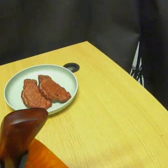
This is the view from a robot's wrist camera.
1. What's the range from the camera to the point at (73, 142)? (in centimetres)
31.8 centimetres
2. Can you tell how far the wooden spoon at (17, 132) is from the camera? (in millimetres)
85 millimetres
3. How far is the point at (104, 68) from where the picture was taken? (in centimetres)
51.2 centimetres
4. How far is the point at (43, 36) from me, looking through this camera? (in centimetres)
60.3 centimetres
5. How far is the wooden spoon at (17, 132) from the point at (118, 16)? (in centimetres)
71.9 centimetres
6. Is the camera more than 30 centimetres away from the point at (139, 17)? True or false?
true
